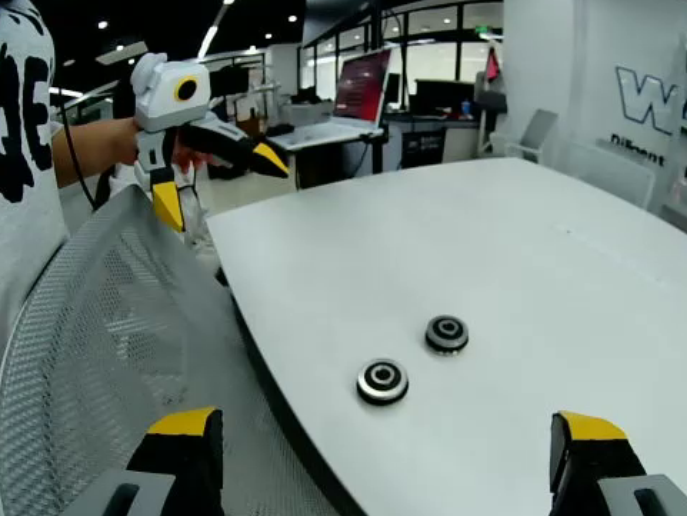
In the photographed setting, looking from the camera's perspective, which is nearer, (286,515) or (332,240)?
(286,515)

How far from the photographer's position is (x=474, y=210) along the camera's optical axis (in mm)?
577

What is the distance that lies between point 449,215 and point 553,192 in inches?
16.25

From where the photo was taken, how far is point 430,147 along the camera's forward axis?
187.4 centimetres

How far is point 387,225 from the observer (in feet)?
1.751

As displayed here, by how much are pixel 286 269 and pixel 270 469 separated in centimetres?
28.6

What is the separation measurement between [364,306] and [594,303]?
1.025 ft

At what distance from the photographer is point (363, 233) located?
509mm

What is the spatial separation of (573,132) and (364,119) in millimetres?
1571

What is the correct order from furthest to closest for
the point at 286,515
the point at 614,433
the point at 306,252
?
the point at 306,252 → the point at 286,515 → the point at 614,433

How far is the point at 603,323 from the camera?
0.266 metres

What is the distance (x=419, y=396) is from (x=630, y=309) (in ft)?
1.106

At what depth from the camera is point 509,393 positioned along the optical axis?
0.729ft

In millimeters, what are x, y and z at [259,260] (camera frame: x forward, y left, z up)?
(460, 132, -4)

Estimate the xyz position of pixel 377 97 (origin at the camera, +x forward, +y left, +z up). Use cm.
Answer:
(80.1, -8.7, 47.1)

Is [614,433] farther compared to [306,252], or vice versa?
[306,252]

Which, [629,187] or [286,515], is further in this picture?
[629,187]

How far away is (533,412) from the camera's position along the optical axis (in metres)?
0.199

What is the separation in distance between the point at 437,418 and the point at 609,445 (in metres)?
0.180

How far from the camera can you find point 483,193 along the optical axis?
26.14 inches

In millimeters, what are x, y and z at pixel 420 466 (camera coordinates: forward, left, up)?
(182, -52, -156)

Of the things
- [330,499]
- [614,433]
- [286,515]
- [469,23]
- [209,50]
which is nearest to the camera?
[614,433]

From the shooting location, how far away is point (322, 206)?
2.095ft
